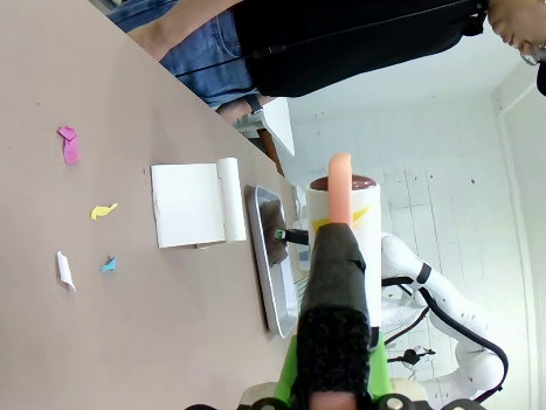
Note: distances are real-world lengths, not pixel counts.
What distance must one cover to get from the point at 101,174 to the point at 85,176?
2.6 cm

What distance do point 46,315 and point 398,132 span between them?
13.981ft

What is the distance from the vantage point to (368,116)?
4300 millimetres

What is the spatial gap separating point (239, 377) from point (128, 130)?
45.3cm

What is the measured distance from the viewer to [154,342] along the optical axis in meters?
0.450

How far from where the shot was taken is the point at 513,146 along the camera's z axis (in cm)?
356.9

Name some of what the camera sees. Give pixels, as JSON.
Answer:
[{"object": "black rough-surfaced bar", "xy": [334, 286]}]

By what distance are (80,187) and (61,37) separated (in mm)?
146

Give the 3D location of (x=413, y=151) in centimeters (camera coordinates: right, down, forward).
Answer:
(142.1, -55.7, 414.8)

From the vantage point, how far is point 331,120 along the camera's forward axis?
4.401m

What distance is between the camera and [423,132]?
13.543ft

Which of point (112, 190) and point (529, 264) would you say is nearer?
point (112, 190)

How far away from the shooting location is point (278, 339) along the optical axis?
1.016 m

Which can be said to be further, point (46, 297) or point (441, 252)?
point (441, 252)

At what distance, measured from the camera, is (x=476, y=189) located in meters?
3.917

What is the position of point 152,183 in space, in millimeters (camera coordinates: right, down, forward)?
(-148, -26, 510)

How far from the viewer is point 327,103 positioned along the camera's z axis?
4405mm

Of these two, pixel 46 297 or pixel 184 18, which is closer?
pixel 46 297
